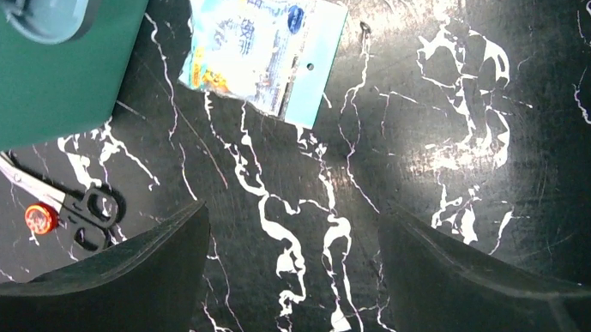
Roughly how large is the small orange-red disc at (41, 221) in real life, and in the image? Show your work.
Actual size ≈ 2.5 cm
Endpoints: (41, 203), (41, 233)
Size in pixels = 233 - 203 = 30 px
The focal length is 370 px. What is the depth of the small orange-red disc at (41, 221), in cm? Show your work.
Distance from the camera = focal length · actual size / size in pixels = 370 · 2.5 / 30 = 30.8 cm
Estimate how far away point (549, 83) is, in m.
0.223
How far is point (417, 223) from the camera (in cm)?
11.9
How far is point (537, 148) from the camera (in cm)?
23.2
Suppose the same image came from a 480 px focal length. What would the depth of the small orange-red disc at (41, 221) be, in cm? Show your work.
Distance from the camera = focal length · actual size / size in pixels = 480 · 2.5 / 30 = 40.0 cm
